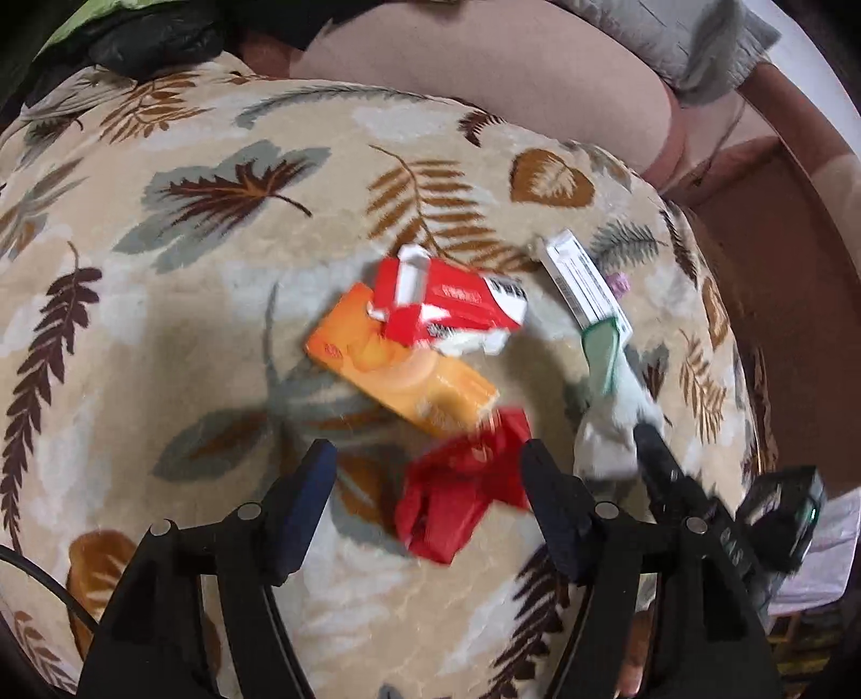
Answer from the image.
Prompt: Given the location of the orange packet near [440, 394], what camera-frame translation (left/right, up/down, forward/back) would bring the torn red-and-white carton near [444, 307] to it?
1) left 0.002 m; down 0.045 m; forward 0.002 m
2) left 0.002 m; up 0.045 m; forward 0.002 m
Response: 1

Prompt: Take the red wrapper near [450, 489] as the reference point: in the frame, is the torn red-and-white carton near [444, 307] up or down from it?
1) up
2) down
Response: 1

